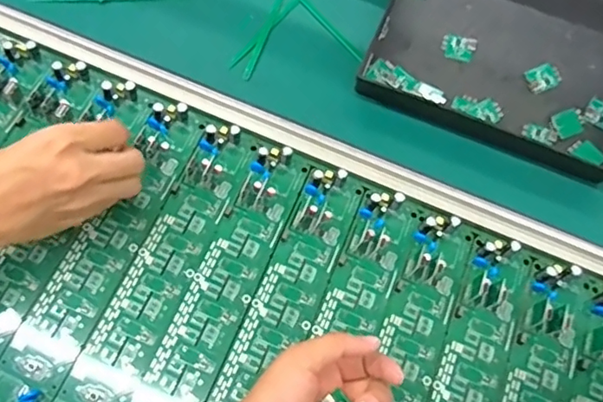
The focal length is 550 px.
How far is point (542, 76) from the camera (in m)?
0.466
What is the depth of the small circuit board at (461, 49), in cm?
47.7
